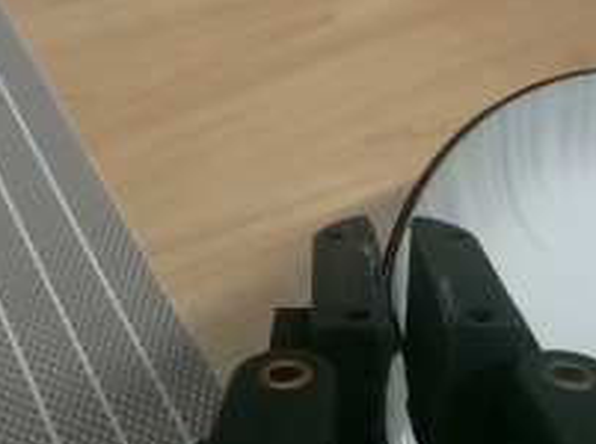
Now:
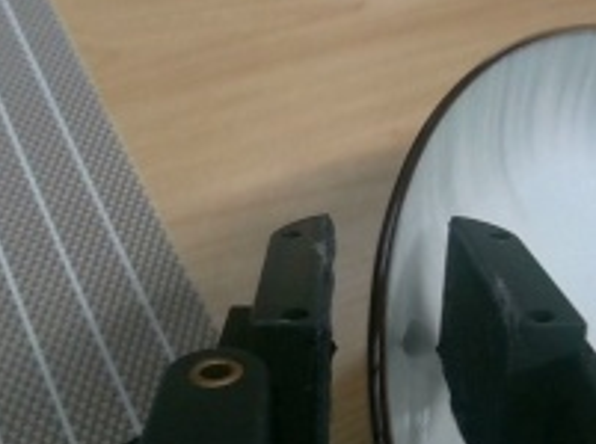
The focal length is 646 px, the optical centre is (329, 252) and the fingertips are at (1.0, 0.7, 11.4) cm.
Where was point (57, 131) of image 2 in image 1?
[42, 177]
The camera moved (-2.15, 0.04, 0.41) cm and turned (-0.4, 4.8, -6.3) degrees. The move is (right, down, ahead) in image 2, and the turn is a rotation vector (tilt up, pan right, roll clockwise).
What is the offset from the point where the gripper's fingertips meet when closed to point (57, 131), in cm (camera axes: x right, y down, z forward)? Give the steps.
In image 1: (42, 177)
Lens distortion: small
Without the rotation = (42, 177) rotated by (0.4, -4.8, 6.3) degrees = (-15, 134)
Disparity in x = -15 - 57 = -72 px
Pixels from centre = -15 - 329 = -344 px
Depth = (focal length * move right - pixels from centre * move ahead) / disparity = (646 * (-2.15) - (-344) * 0.41) / (-72) = (-1388.9 - (-141.04)) / (-72) = -1247.86 / (-72) = 17.3 cm
Right of the camera = (x - centre x) * depth / focal length = (57 - 329) * 17.3 / 646 = -7.3 cm
Down from the camera = (y - centre y) * depth / focal length = (131 - 252) * 17.3 / 646 = -3.2 cm
From the fingertips = (right, down, depth) - fingertips = (-7.3, -3.2, 17.3) - (1.0, 0.7, 11.4) = (-8.3, -3.9, 5.9) cm
Between the fingers? no
